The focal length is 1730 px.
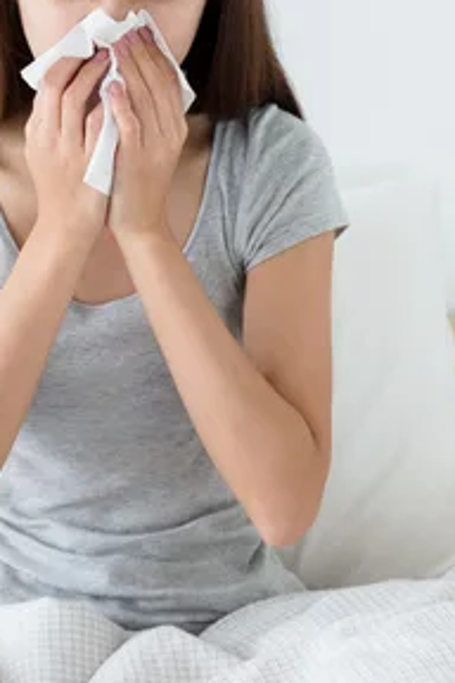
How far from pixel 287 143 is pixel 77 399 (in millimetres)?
289

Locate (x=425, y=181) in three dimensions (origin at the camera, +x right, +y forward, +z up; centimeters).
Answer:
(20, 179, 16)

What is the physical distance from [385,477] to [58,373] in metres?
0.41

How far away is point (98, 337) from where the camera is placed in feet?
4.66

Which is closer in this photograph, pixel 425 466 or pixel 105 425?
pixel 105 425

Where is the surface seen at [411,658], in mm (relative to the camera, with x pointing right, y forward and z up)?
(118, 1132, -204)

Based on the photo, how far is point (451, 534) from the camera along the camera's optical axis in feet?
5.57

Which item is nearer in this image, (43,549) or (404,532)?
(43,549)

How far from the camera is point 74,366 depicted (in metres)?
1.42

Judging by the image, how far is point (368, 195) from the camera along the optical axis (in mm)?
1754

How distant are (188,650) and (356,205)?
614 mm

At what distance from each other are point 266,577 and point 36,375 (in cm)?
28

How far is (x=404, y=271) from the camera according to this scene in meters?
1.74

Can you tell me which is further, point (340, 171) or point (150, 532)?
point (340, 171)

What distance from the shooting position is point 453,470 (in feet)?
5.64

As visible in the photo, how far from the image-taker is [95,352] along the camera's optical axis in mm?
1420

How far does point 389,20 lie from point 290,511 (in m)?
0.76

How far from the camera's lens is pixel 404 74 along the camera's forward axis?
1.95m

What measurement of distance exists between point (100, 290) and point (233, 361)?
16 centimetres

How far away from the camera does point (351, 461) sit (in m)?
1.69

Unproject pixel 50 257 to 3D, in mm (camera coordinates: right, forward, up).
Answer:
(-135, 1318, 64)
